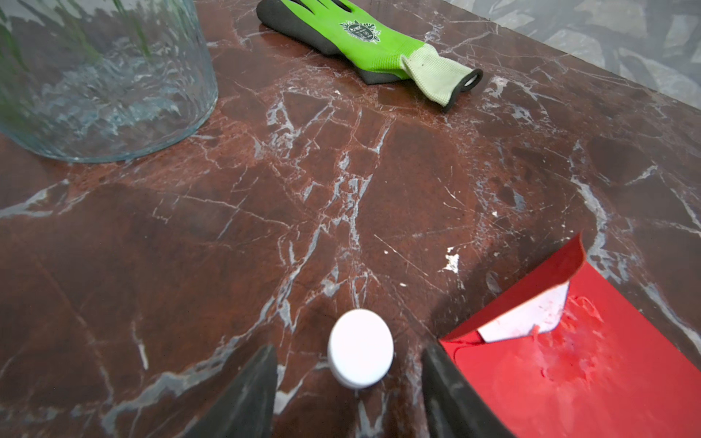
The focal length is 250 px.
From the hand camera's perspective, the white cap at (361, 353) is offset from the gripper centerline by 0.8 centimeters up.
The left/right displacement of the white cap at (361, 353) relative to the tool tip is 0.4 centimeters to the right.
